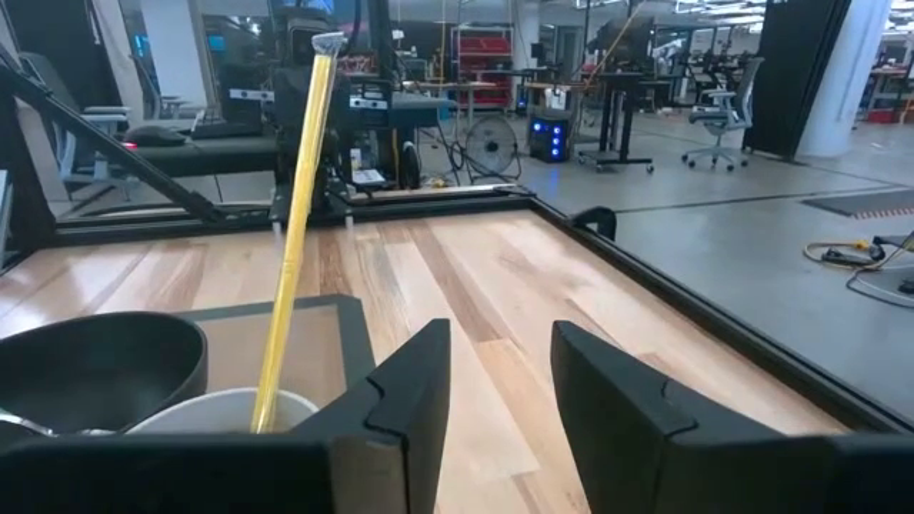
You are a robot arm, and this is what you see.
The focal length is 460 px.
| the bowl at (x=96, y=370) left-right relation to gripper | left |
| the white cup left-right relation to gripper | left |
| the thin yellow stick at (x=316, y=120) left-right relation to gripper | left |
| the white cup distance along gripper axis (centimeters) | 7 |
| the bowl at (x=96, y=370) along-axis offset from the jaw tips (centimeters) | 18 |
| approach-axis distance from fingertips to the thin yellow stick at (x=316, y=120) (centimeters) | 13 |
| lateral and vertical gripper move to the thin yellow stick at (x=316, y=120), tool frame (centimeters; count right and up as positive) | -8, 4 |
